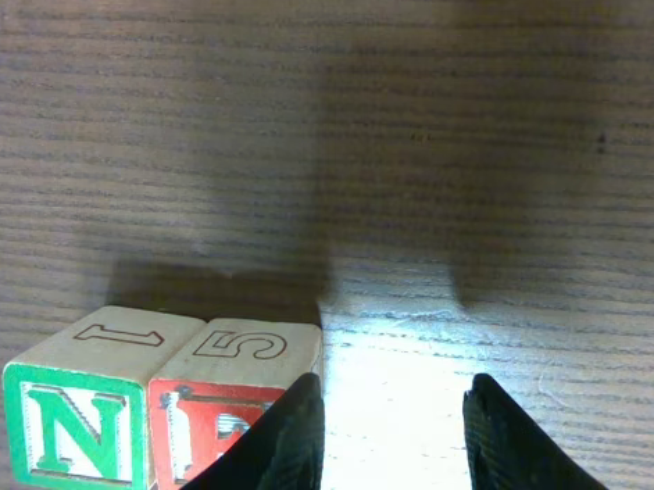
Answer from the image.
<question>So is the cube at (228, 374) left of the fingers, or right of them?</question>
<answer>left</answer>
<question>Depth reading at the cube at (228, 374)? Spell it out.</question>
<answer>four inches</answer>
